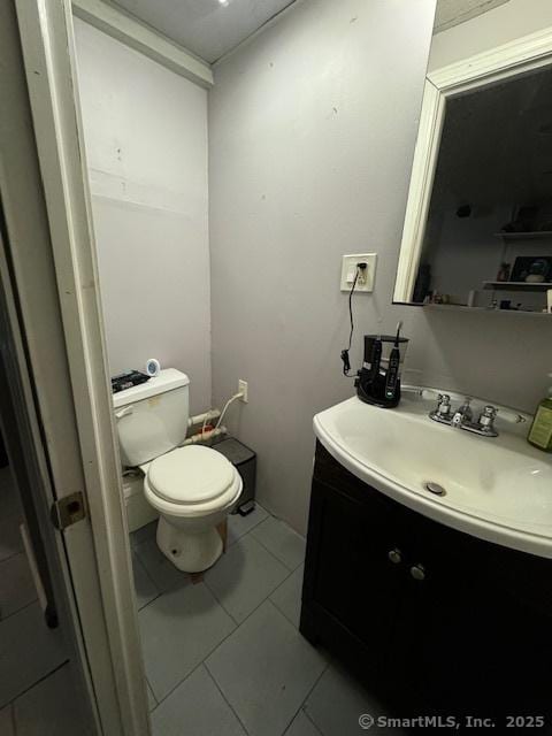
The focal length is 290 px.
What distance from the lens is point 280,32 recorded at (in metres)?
1.12

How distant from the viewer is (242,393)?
1.63 meters

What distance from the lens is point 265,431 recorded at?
1556mm

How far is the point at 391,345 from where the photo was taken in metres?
0.99

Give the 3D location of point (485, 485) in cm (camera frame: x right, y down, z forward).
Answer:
(56, 31, 77)

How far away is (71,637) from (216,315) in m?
1.38

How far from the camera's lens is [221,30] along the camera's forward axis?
117cm

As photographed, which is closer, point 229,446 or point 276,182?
point 276,182

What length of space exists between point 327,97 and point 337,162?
0.74 ft

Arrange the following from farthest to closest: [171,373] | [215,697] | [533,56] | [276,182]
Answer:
[171,373] > [276,182] > [215,697] > [533,56]

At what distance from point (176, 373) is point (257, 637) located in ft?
3.72

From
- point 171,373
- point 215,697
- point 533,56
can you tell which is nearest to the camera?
point 533,56

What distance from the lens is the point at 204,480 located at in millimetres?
1159

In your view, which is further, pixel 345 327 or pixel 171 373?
pixel 171 373

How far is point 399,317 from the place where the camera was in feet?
3.32

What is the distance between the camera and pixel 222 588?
48.1 inches

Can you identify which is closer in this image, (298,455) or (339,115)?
(339,115)

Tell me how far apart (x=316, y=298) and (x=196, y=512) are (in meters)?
0.94

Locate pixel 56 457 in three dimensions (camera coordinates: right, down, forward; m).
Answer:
(-0.32, 0.13, 0.43)

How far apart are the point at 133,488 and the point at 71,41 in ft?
4.88

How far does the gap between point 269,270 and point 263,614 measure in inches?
55.9

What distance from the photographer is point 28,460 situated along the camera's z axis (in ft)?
1.74

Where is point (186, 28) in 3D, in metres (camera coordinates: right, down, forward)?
(-0.36, -1.36, 1.17)
